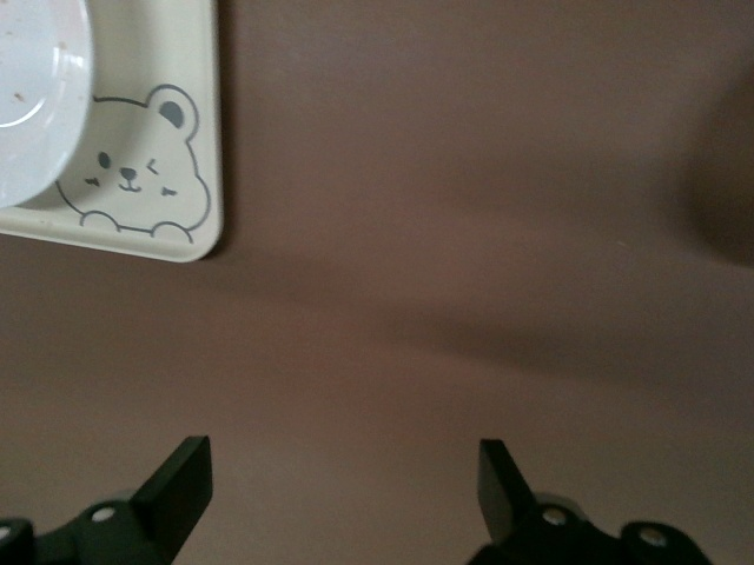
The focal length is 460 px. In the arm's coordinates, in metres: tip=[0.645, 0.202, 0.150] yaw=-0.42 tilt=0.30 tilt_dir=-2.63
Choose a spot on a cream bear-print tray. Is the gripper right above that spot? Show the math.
Cream bear-print tray: pixel (137, 191)
Where the gripper would land: (401, 300)
Error right in the picture ≈ -0.175 m
Error up in the picture ≈ 0.069 m
Picture right, in the arm's axes = (cos(yaw), sin(yaw)) = (cos(-0.42), sin(-0.42)) = (0.913, -0.408)
Picture up, in the arm's axes = (-sin(yaw), cos(yaw)) = (0.408, 0.913)
Move = error right × picture right + error up × picture up = -0.175 × (0.913, -0.408) + 0.069 × (0.408, 0.913) = (-0.132, 0.134) m
New position = tip + move = (0.645, 0.202) + (-0.132, 0.134) = (0.513, 0.336) m
Length of the move = √((-0.132)² + 0.134²) = 0.188 m
Lined up (within 0.02 m)? 0.188 ≥ 0.02, so no
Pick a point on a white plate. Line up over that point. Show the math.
White plate: pixel (45, 34)
Where the gripper would land: (401, 300)
Error right in the picture ≈ -0.215 m
Error up in the picture ≈ 0.161 m
Picture right, in the arm's axes = (cos(yaw), sin(yaw)) = (cos(-0.42), sin(-0.42)) = (0.913, -0.408)
Picture up, in the arm's axes = (-sin(yaw), cos(yaw)) = (0.408, 0.913)
Move = error right × picture right + error up × picture up = -0.215 × (0.913, -0.408) + 0.161 × (0.408, 0.913) = (-0.131, 0.235) m
New position = tip + move = (0.645, 0.202) + (-0.131, 0.235) = (0.514, 0.437) m
Length of the move = √((-0.131)² + 0.235²) = 0.269 m
Lined up before moving (within 0.02 m)? 0.269 ≥ 0.02, so no
